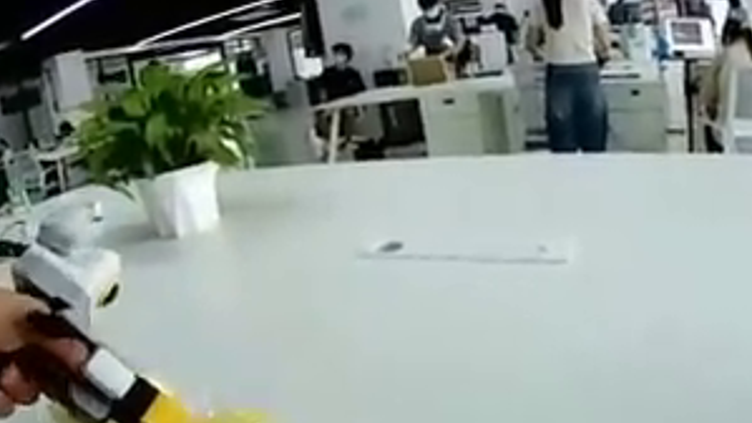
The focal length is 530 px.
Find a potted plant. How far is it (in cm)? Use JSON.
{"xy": [157, 137], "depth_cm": 89.1}
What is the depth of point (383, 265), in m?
0.700
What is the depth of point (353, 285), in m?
0.652
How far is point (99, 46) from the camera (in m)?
5.435
